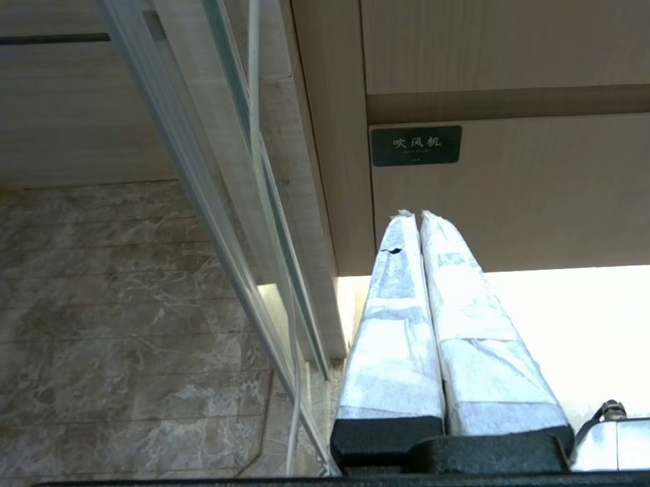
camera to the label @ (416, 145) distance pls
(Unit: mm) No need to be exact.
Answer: 491 millimetres.
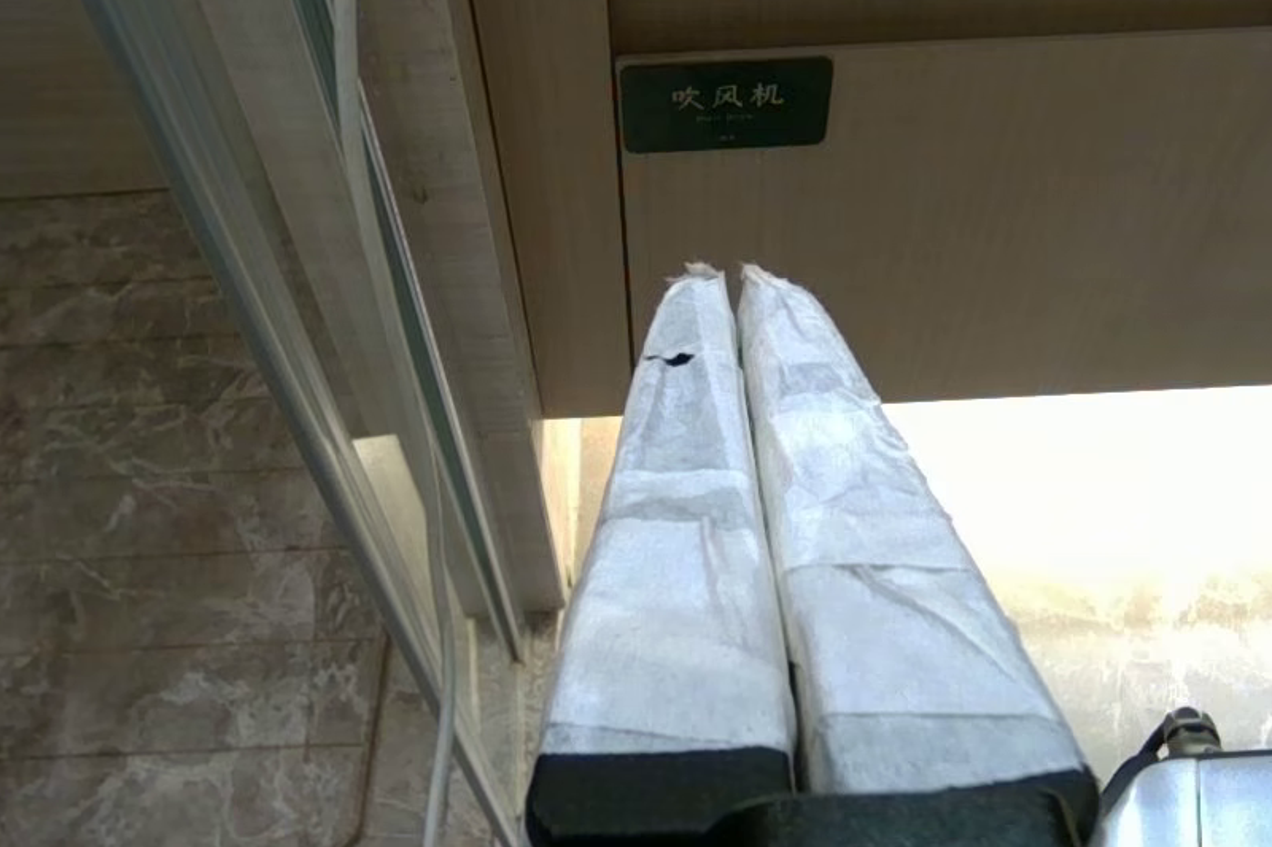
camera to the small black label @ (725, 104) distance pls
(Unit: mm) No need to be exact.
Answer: 488 millimetres.
